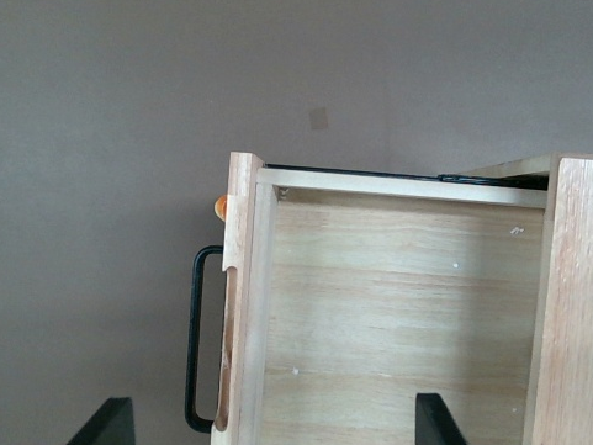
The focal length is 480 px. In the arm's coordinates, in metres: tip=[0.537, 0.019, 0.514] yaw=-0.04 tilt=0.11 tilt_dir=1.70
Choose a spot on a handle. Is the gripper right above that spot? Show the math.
Handle: at (197, 423)
Spot straight below the gripper: (298, 263)
Offset right in the picture: about -0.090 m
Offset up in the picture: about -0.136 m
Picture right, in the arm's axes = (cos(yaw), sin(yaw)) = (cos(-0.04), sin(-0.04)) = (0.999, -0.040)
Picture up, in the arm's axes = (-sin(yaw), cos(yaw)) = (0.040, 0.999)
Move = offset right * picture right + offset up * picture up = -0.090 * (0.999, -0.040) + (-0.136) * (0.040, 0.999) = (-0.095, -0.132) m
Goal = tip + move = (0.537, 0.019) + (-0.095, -0.132) = (0.442, -0.113) m
Length of the move = sqrt((-0.095)^2 + (-0.132)^2) = 0.163 m
Lined up (within 0.02 m)? 0.163 >= 0.02, so no
